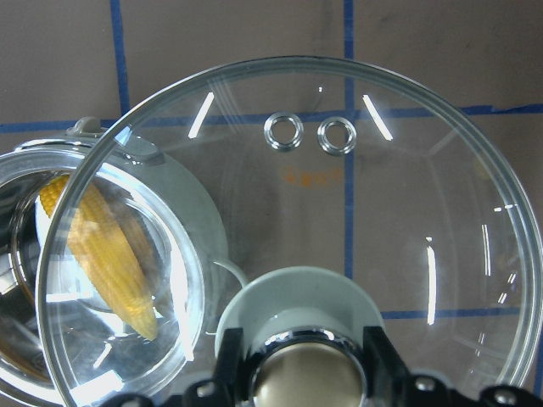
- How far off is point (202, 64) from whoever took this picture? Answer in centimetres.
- 42.2cm
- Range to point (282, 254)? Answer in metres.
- 0.439m
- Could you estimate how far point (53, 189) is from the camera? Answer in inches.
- 14.5in
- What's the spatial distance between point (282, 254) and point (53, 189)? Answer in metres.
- 0.240m
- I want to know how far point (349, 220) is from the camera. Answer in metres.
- 0.441m
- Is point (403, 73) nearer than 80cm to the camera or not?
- yes
